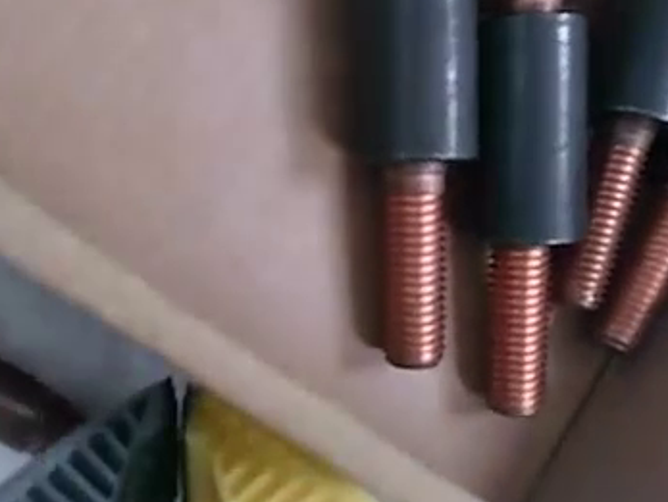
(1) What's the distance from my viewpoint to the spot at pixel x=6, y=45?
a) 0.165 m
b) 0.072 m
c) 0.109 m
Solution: c) 0.109 m
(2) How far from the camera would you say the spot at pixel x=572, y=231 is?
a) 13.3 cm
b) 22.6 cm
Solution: a) 13.3 cm
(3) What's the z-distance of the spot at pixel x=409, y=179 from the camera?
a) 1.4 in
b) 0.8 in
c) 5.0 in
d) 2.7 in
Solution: c) 5.0 in
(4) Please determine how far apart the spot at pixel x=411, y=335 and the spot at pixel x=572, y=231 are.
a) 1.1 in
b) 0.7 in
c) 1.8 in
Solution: a) 1.1 in
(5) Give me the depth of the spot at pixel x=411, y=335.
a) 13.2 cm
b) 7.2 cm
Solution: a) 13.2 cm
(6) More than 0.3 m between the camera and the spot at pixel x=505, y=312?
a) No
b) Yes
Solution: a) No
